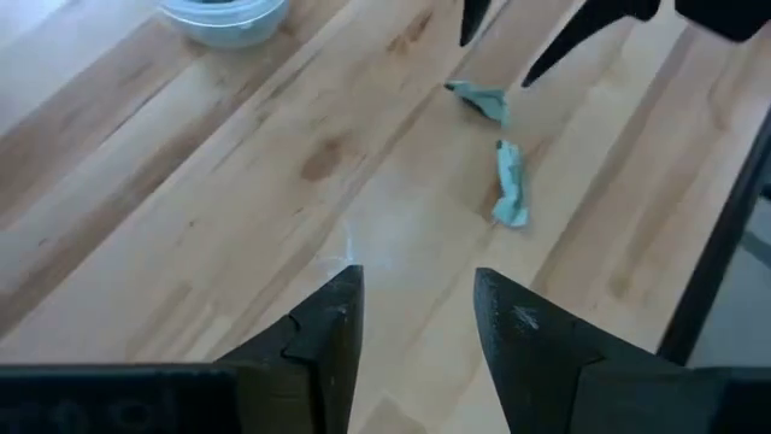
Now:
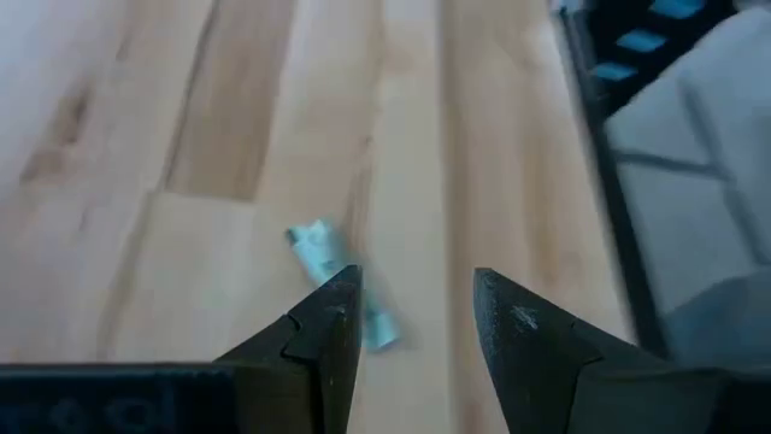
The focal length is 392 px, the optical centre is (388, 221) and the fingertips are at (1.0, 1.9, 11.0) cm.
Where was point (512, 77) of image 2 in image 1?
[698, 127]
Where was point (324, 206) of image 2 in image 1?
[523, 138]
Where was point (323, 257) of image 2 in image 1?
[511, 162]
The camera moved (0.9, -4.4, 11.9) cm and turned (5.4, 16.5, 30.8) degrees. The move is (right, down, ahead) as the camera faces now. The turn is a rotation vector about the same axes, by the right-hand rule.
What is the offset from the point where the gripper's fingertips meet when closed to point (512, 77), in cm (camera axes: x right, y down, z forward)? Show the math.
Match in image 1: (698, 127)
Lens distortion: small, but the point shifts too little to triangulate reliably
Estimated depth ≈ 25.7 cm
Right of the camera = (x - centre x) · depth / focal length = (512 - 388) · 25.7 / 392 = 8.1 cm
Down from the camera = (y - centre y) · depth / focal length = (77 - 221) · 25.7 / 392 = -9.4 cm
Offset = (right, down, depth) - fingertips = (8.1, -9.4, 25.7) - (1.0, 1.9, 11.0) = (7.1, -11.3, 14.7) cm
If I closed now, would that point be between the fingertips? no
